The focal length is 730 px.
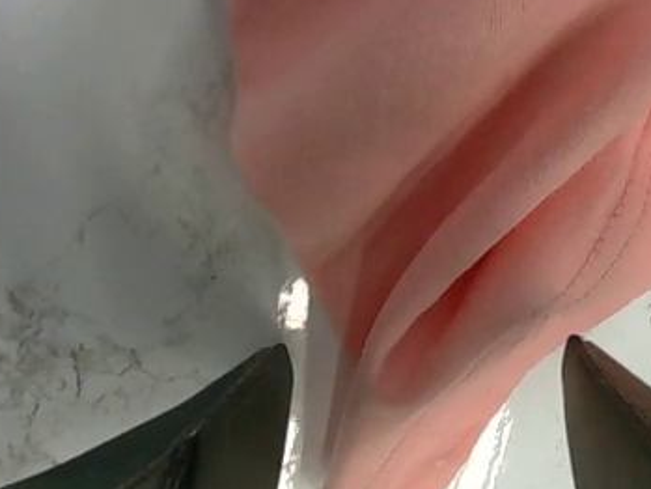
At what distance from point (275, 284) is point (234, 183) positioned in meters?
0.023

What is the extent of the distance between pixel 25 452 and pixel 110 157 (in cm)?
6.1

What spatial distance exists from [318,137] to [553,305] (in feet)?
0.184

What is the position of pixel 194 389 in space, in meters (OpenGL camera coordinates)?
(-0.026, -0.029, -0.151)

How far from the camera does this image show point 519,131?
125mm

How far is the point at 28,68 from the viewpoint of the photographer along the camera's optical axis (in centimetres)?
11.9

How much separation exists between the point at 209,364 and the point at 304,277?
0.026m

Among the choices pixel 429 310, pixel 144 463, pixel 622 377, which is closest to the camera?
pixel 144 463

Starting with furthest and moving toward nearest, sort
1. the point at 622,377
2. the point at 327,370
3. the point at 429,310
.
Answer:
the point at 327,370 > the point at 429,310 > the point at 622,377

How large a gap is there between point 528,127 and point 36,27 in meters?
0.079

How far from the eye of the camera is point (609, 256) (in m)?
0.141

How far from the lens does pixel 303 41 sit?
0.122 metres

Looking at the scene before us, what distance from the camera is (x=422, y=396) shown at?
14.1 cm

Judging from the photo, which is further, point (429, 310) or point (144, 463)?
point (429, 310)

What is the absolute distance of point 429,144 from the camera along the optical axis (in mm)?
125

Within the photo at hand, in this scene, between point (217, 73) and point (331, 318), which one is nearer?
point (217, 73)

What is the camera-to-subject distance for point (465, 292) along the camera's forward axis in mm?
137

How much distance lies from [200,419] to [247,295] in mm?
45

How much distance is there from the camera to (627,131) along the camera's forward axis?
131 millimetres

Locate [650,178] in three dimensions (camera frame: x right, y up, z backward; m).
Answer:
(0.064, 0.013, -0.139)

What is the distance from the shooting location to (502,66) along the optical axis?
4.62 inches

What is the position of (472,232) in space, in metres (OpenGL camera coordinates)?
(0.026, 0.002, -0.129)

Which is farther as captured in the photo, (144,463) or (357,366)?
(357,366)
